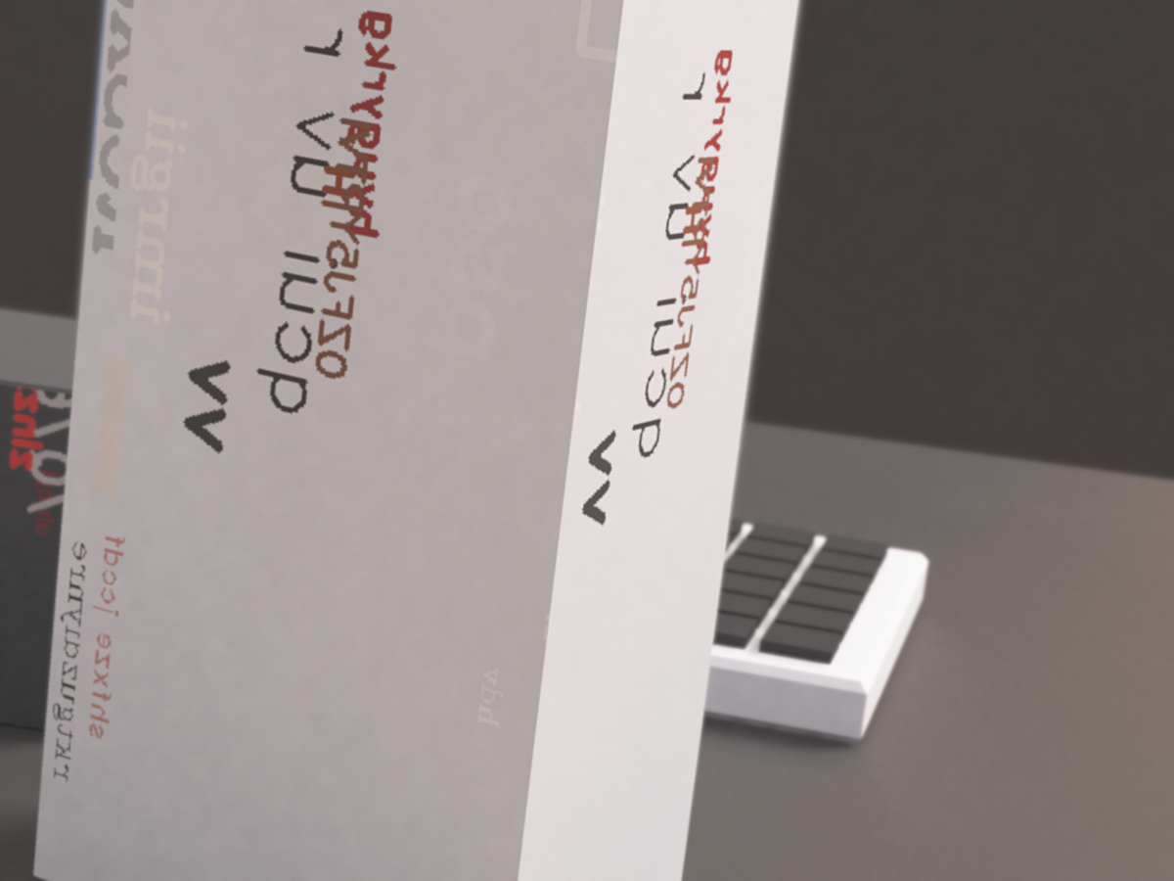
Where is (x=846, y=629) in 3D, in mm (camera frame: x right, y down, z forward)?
(59, 43, 597)

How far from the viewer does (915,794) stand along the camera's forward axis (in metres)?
0.538

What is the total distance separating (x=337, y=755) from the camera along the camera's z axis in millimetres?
407

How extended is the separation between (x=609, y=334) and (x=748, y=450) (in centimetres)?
47.9

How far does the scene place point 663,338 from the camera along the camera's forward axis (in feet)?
1.311

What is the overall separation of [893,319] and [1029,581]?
43.1 centimetres

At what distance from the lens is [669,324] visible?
40.0cm

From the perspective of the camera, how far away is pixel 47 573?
0.505 m

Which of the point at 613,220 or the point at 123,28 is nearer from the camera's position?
the point at 613,220

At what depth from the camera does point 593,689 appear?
40.3 centimetres

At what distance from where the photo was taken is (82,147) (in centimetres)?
117.5

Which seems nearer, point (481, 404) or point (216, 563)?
point (481, 404)

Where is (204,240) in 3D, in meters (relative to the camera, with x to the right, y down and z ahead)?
(-0.059, -0.031, 0.407)

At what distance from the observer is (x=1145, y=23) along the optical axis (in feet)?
3.659

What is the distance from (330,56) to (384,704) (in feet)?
0.320

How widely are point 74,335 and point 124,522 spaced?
0.140m

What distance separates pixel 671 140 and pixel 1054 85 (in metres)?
0.766

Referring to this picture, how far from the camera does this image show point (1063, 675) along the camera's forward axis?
0.639m

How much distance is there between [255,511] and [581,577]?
0.054 m

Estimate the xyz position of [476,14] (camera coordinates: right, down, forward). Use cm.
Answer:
(-1.6, -6.1, 37.9)
